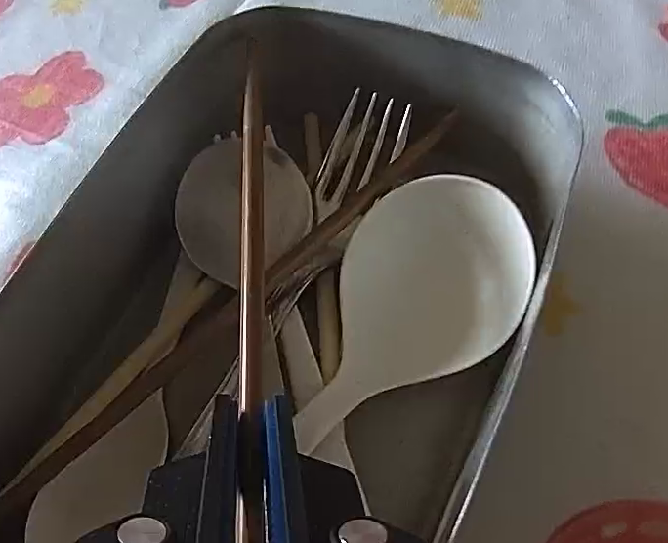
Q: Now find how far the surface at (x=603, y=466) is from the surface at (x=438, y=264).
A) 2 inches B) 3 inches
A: B) 3 inches
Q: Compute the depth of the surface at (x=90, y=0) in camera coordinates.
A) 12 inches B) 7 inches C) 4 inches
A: A) 12 inches
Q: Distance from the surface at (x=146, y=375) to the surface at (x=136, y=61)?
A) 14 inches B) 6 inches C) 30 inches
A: B) 6 inches
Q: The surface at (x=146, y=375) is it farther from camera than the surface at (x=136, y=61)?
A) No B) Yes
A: A) No
